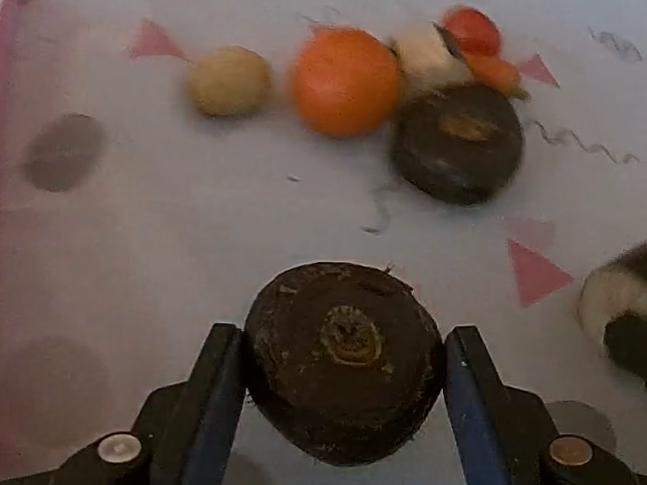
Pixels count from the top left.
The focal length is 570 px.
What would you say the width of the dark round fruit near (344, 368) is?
Around 1.7 inches
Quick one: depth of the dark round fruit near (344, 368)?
Around 4.3 inches
